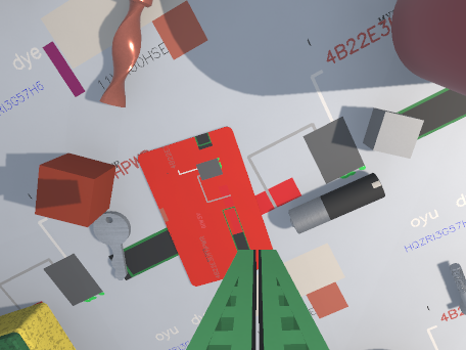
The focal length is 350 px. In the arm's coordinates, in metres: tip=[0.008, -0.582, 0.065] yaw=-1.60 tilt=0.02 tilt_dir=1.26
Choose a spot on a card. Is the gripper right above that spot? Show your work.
Card: at (205, 202)
Where the gripper would land: (260, 170)
Offset right in the picture ≈ -0.030 m
Offset up in the picture ≈ -0.018 m
Picture right, in the arm's axes = (cos(yaw), sin(yaw)) = (cos(-1.60), sin(-1.60)) = (-0.029, -1.000)
Picture up, in the arm's axes = (-sin(yaw), cos(yaw)) = (1.000, -0.029)
Move = offset right * picture right + offset up * picture up = -0.030 * (-0.029, -1.000) + (-0.018) * (1.000, -0.029) = (-0.017, 0.031) m
Target = tip + move = (0.008, -0.582) + (-0.017, 0.031) = (-0.009, -0.551) m
Length of the move = sqrt((-0.017)^2 + 0.031^2) = 0.035 m
Lined up (within 0.02 m)? 0.035 >= 0.02, so no
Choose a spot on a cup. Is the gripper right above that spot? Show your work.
Cup: at (461, 42)
Where the gripper would land: (260, 170)
Offset right in the picture ≈ 0.056 m
Offset up in the picture ≈ 0.059 m
Picture right, in the arm's axes = (cos(yaw), sin(yaw)) = (cos(-1.60), sin(-1.60)) = (-0.029, -1.000)
Picture up, in the arm's axes = (-sin(yaw), cos(yaw)) = (1.000, -0.029)
Move = offset right * picture right + offset up * picture up = 0.056 * (-0.029, -1.000) + 0.059 * (1.000, -0.029) = (0.057, -0.058) m
Target = tip + move = (0.008, -0.582) + (0.057, -0.058) = (0.065, -0.640) m
Length of the move = sqrt(0.057^2 + (-0.058)^2) = 0.081 m
Lined up (within 0.02 m)? 0.081 >= 0.02, so no
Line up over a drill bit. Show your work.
Drill bit: at (127, 44)
Where the gripper would land: (260, 170)
Offset right in the picture ≈ -0.062 m
Offset up in the picture ≈ 0.063 m
Picture right, in the arm's axes = (cos(yaw), sin(yaw)) = (cos(-1.60), sin(-1.60)) = (-0.029, -1.000)
Picture up, in the arm's axes = (-sin(yaw), cos(yaw)) = (1.000, -0.029)
Move = offset right * picture right + offset up * picture up = -0.062 * (-0.029, -1.000) + 0.063 * (1.000, -0.029) = (0.065, 0.060) m
Target = tip + move = (0.008, -0.582) + (0.065, 0.060) = (0.073, -0.522) m
Length of the move = sqrt(0.065^2 + 0.060^2) = 0.088 m
Lined up before moving (within 0.02 m)? 0.088 >= 0.02, so no
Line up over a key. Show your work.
Key: at (113, 238)
Where the gripper would land: (260, 170)
Offset right in the picture ≈ -0.084 m
Offset up in the picture ≈ -0.039 m
Picture right, in the arm's axes = (cos(yaw), sin(yaw)) = (cos(-1.60), sin(-1.60)) = (-0.029, -1.000)
Picture up, in the arm's axes = (-sin(yaw), cos(yaw)) = (1.000, -0.029)
Move = offset right * picture right + offset up * picture up = -0.084 * (-0.029, -1.000) + (-0.039) * (1.000, -0.029) = (-0.037, 0.085) m
Target = tip + move = (0.008, -0.582) + (-0.037, 0.085) = (-0.029, -0.497) m
Length of the move = sqrt((-0.037)^2 + 0.085^2) = 0.093 m
Lined up before moving (within 0.02 m)? 0.093 >= 0.02, so no
